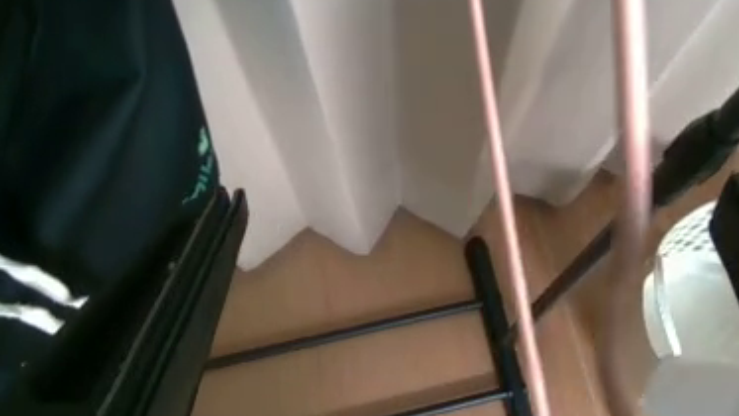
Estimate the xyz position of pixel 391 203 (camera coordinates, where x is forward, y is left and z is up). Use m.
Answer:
(1.098, -0.038, 0.009)

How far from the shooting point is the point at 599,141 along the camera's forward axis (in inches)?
38.25

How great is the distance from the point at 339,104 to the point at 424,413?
60.1cm

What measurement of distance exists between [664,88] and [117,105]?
0.808 m

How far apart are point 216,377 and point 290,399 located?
0.422 feet

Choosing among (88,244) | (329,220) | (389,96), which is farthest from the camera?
(329,220)

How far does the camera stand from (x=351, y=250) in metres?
1.167

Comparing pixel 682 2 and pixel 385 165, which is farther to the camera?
pixel 385 165

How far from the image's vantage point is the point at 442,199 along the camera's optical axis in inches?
42.44

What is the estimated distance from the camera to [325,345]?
1133mm

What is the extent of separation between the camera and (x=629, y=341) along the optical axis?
3.553ft

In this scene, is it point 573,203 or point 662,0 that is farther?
point 573,203

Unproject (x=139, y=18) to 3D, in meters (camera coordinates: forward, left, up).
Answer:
(0.388, 0.131, 0.108)

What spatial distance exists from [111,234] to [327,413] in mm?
757

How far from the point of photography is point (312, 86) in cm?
64.4

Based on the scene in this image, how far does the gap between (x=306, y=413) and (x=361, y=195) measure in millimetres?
405

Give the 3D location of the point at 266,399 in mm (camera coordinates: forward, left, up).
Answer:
(1101, 172, -323)

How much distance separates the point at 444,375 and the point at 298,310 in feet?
0.924

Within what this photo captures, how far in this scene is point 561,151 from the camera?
103.4cm

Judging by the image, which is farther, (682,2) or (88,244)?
(682,2)

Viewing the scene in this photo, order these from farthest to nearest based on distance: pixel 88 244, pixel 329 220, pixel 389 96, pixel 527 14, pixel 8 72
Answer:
pixel 329 220
pixel 389 96
pixel 527 14
pixel 88 244
pixel 8 72

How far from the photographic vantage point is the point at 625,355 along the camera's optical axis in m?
1.087

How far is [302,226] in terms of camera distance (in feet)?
3.699
